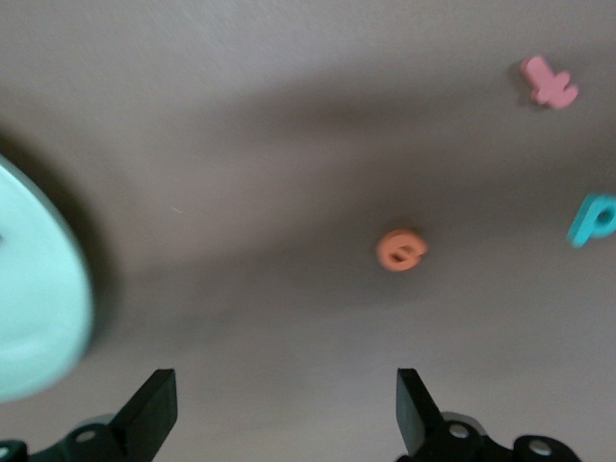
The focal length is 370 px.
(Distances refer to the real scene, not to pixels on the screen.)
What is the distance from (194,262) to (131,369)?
0.354 ft

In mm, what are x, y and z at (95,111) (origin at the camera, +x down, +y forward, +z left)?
(-65, 195, 114)

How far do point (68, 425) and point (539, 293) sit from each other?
1.226ft

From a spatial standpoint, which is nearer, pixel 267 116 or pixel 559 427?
pixel 267 116

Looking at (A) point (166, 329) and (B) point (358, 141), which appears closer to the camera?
(B) point (358, 141)

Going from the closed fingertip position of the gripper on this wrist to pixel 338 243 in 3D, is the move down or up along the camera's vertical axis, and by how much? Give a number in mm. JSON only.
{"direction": "up", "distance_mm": 57}

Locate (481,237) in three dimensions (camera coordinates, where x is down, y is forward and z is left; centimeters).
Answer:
(0.1, 23.4, -10.7)

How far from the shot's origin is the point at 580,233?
0.226m

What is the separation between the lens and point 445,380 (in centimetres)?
28.7

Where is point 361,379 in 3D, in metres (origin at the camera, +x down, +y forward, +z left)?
(0.110, 0.284, -0.039)

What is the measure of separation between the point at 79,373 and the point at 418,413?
0.866 feet

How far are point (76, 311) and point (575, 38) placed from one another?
1.029ft

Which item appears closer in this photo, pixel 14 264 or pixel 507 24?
pixel 507 24

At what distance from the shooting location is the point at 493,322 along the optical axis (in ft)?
0.864

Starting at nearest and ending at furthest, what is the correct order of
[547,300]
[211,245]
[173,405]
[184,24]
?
1. [173,405]
2. [184,24]
3. [211,245]
4. [547,300]

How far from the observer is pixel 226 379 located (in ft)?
0.922

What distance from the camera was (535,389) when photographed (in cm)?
29.4

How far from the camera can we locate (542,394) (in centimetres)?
29.6

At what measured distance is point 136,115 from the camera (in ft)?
0.646

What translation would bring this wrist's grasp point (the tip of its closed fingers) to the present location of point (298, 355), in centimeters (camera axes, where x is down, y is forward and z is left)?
(2.6, 10.8, -0.1)

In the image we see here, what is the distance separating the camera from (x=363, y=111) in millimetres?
199

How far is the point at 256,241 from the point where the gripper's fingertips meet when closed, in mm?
92

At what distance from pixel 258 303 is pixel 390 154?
0.129 metres

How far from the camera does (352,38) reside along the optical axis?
0.184 m

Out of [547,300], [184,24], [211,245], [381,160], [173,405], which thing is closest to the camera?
[173,405]

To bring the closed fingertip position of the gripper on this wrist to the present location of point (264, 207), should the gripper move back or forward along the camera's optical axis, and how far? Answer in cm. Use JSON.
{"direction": "forward", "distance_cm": 5.7}

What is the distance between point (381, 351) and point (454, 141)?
15.5 centimetres
